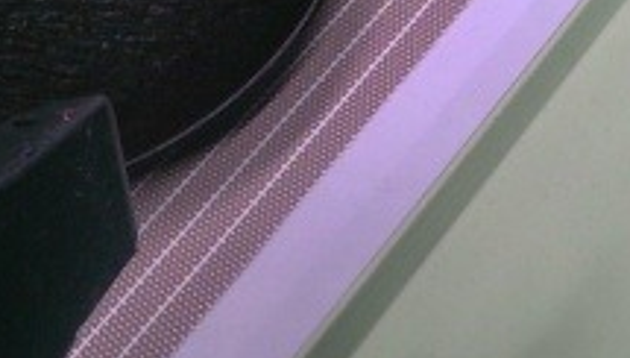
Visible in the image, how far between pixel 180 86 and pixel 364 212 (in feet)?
0.252

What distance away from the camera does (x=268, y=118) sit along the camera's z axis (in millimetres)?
222

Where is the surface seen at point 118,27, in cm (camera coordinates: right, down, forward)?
(-7.1, -5.6, 24.8)

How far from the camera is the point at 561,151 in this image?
0.183 metres

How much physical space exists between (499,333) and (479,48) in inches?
3.80

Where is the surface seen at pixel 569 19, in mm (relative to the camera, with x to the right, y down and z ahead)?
(79, -50, 186)

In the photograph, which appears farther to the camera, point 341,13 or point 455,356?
point 341,13

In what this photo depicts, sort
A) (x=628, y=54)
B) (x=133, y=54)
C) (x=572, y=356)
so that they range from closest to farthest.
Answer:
(x=572, y=356) < (x=628, y=54) < (x=133, y=54)

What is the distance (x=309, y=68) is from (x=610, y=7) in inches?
4.11

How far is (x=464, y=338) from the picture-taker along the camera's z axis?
0.560 feet

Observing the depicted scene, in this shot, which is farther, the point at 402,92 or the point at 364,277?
the point at 402,92

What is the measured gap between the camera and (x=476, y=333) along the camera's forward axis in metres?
0.170

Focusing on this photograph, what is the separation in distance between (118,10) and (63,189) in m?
0.193

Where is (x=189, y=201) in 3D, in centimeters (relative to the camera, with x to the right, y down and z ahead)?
(-4.0, 0.7, 21.8)

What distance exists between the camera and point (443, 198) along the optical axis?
0.179 metres

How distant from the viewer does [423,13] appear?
223 millimetres

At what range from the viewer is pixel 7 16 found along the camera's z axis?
26.5cm

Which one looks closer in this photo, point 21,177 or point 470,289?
point 21,177

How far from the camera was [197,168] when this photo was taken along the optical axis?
22.2 centimetres

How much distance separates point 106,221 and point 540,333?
12.3cm

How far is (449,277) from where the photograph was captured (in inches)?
7.02

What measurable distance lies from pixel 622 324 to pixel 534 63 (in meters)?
0.079

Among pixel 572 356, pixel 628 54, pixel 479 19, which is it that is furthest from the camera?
pixel 479 19
